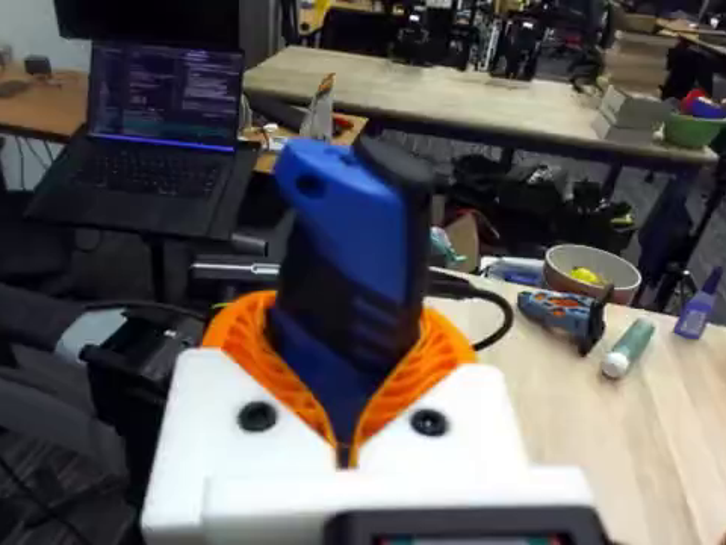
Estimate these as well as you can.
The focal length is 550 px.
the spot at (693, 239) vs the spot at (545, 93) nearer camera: the spot at (693, 239)
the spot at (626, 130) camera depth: 206 cm
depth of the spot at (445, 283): 31 cm
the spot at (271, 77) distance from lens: 222 cm
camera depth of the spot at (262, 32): 273 cm
